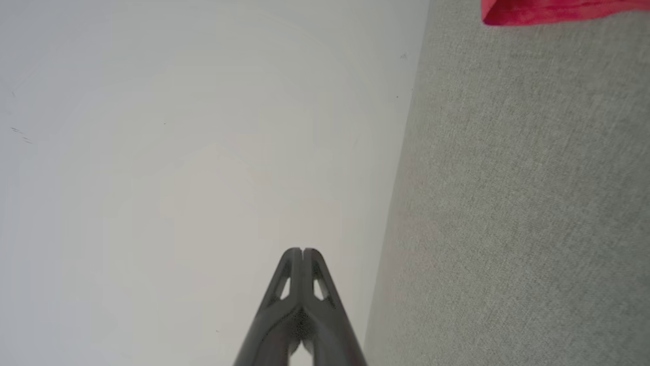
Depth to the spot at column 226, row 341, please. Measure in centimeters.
The camera is 69.9 cm from the spot at column 226, row 341.
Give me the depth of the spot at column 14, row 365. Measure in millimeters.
The camera is 631 mm from the spot at column 14, row 365.
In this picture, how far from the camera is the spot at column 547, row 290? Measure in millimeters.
The camera is 162 mm from the spot at column 547, row 290.
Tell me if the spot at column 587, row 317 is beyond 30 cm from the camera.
no
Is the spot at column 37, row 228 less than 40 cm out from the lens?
no
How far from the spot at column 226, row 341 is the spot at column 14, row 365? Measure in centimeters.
Estimated: 48.9 cm.
